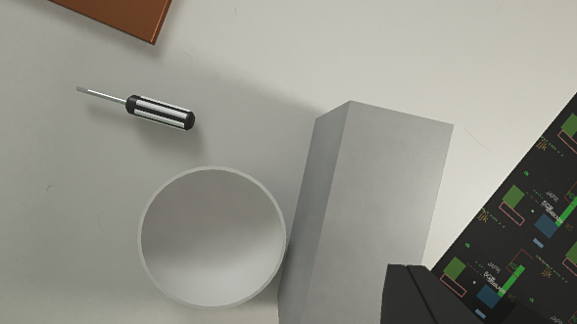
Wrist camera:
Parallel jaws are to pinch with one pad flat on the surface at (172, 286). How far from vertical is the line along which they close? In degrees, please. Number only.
74
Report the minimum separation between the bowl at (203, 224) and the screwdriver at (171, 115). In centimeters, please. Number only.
4.2
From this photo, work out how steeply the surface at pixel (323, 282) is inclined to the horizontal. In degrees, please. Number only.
0
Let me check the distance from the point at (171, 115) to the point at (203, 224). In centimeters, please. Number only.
10.7
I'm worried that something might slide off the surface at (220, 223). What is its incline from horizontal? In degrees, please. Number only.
0
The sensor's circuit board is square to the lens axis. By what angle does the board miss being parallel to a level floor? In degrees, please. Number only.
5
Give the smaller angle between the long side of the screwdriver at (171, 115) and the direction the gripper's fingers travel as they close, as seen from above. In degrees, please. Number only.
14
